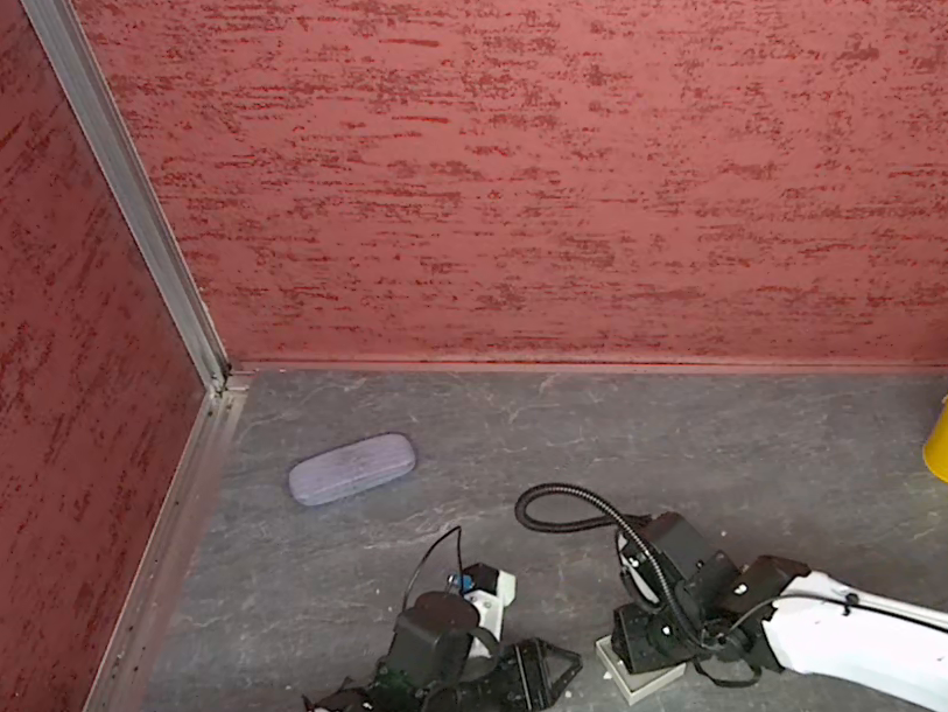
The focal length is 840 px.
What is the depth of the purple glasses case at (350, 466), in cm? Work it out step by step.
Edge pixels: (286, 488), (415, 445)
Physical size: about 17.1 cm
Apparent size = sqrt((415 - 286)^2 + (488 - 445)^2) = 136 px
Distance from the camera = focal length * physical size / apparent size = 840 * 17.1 / 136 = 105.6 cm
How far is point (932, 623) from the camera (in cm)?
54.5
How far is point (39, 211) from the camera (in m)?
0.872
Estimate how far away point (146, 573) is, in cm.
106.8
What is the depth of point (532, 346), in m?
1.249
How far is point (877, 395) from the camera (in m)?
1.216
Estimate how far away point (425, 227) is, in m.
1.074
